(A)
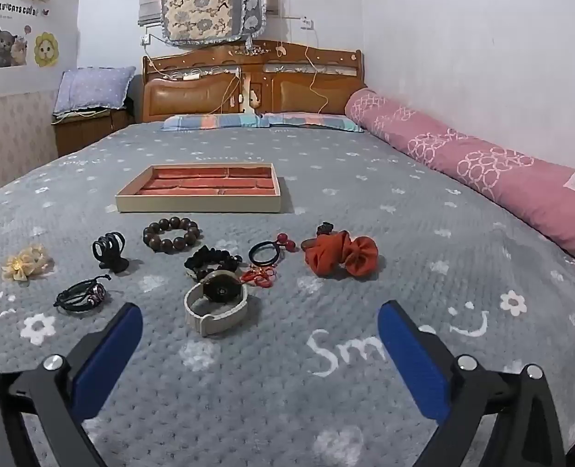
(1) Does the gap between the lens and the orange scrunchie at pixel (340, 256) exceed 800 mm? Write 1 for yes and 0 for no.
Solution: 0
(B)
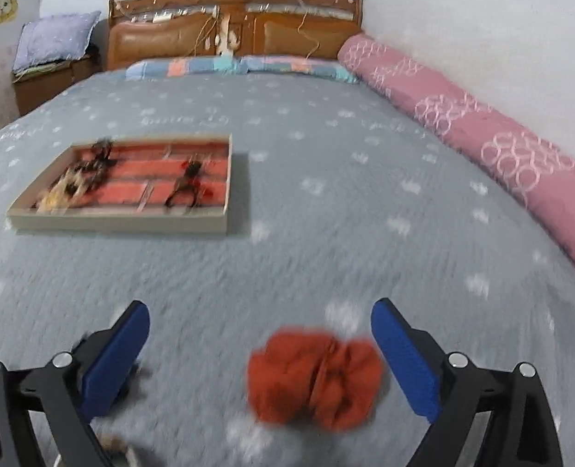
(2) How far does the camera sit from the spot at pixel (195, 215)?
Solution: 301 mm
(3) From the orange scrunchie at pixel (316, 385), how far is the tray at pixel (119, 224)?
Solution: 272 mm
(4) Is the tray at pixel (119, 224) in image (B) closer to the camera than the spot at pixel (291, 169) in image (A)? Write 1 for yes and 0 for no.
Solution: 1
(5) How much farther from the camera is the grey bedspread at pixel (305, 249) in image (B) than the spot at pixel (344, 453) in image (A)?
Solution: 167 mm
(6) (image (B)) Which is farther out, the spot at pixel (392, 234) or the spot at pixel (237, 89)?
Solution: the spot at pixel (237, 89)
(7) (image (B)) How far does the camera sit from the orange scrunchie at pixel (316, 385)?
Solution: 160 mm
